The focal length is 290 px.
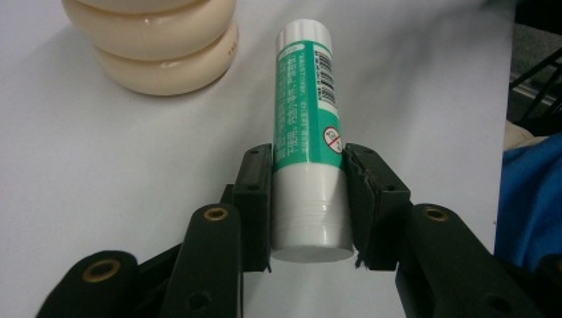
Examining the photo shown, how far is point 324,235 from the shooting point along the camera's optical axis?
71mm

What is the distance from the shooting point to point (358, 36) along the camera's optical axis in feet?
0.840

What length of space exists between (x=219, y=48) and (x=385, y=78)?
0.134 meters

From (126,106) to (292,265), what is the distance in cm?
15.5

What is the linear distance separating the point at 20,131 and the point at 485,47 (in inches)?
14.91

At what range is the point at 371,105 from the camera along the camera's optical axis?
22.1 cm

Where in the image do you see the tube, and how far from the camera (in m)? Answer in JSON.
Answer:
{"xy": [308, 133], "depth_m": 0.083}

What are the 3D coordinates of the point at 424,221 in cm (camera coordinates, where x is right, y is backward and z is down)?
(3.3, -6.5, 1.4)

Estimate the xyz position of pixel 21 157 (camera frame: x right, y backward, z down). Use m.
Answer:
(-0.162, -0.178, -0.001)

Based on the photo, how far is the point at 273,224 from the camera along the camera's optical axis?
77 millimetres

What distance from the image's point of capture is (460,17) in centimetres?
28.2

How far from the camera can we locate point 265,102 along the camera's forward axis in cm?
21.4

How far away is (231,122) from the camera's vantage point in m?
0.203

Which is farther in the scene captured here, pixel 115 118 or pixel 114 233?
pixel 115 118

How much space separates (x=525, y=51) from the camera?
4.117ft

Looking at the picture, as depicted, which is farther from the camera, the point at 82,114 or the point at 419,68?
the point at 419,68

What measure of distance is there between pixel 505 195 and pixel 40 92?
14.49 inches

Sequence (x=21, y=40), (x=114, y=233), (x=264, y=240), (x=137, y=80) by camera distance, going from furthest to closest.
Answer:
(x=21, y=40) > (x=137, y=80) > (x=114, y=233) > (x=264, y=240)
